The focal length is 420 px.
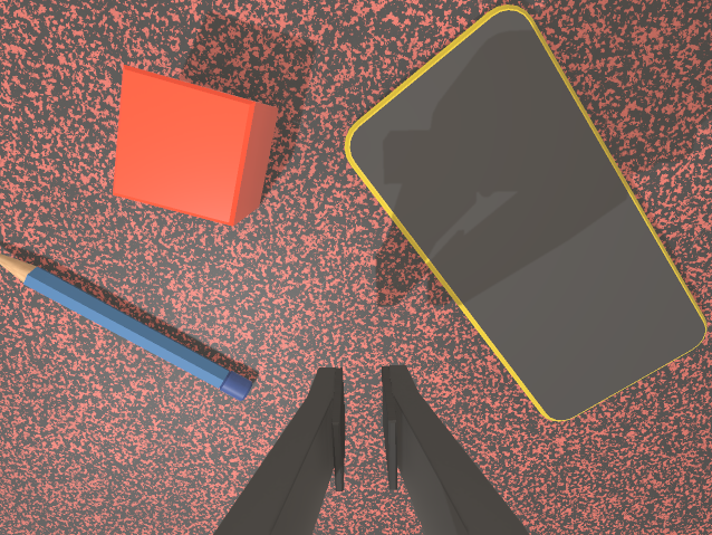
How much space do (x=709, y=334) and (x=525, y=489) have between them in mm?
109

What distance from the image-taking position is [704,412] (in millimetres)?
191

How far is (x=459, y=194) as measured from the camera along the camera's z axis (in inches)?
6.04

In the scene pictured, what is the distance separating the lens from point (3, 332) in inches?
7.19

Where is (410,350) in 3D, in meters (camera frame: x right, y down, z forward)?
(0.024, 0.036, 0.183)

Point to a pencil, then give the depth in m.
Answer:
[127, 327], 0.172 m

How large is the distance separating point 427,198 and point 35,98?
0.148 meters

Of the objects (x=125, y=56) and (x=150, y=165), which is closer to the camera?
(x=150, y=165)

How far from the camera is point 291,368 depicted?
186 mm

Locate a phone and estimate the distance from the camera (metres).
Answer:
(526, 217), 0.156 metres

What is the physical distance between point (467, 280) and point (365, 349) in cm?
5.3

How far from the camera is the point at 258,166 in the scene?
14.3 cm

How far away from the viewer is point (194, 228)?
0.548ft

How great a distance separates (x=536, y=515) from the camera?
212 millimetres

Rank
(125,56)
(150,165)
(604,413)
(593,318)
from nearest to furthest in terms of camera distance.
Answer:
(150,165) → (125,56) → (593,318) → (604,413)

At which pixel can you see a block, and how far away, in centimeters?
(191,147), 12.1 centimeters

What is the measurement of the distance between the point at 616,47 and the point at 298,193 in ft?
0.406

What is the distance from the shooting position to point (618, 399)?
19.0cm

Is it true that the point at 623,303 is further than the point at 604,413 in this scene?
No

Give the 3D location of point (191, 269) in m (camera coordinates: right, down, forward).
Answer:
(-0.068, 0.001, 0.172)
